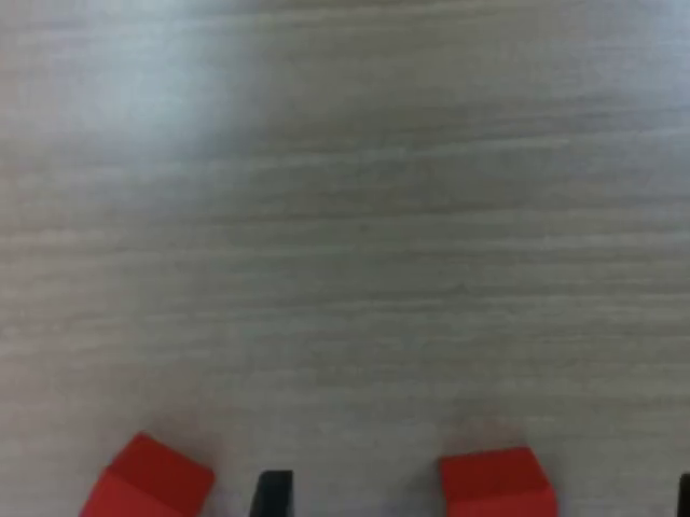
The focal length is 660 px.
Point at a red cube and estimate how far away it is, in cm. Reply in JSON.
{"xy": [494, 484], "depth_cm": 16.6}
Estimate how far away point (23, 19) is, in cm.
17.7
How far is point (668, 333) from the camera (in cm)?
17.9
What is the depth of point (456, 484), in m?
0.169
